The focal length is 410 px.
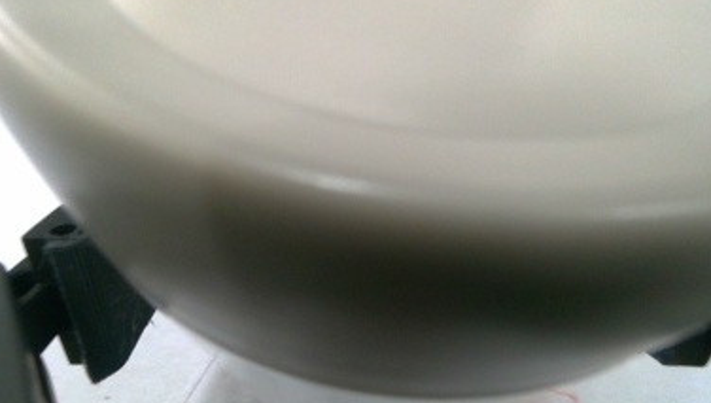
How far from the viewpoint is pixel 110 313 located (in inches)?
2.89

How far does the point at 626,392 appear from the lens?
13.5 cm

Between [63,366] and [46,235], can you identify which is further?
[63,366]

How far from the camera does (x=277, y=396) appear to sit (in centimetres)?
10.5

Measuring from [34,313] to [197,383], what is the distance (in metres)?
0.069

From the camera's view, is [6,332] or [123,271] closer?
[6,332]

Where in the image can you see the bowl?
[365, 190]

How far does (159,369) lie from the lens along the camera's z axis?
4.93 inches

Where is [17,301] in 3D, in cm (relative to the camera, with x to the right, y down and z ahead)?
(-5.5, 1.6, 6.4)

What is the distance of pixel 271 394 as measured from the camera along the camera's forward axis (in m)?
0.104

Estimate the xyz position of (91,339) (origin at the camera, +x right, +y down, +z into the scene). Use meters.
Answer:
(-0.047, 0.025, 0.071)

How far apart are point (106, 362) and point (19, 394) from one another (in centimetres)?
2.8

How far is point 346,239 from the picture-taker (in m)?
0.063

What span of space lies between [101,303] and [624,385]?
0.155 metres

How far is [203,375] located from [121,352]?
56mm

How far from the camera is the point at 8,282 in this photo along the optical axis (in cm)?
6.6

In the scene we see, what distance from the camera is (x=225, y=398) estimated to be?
12.2cm

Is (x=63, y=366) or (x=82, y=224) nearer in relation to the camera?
(x=82, y=224)
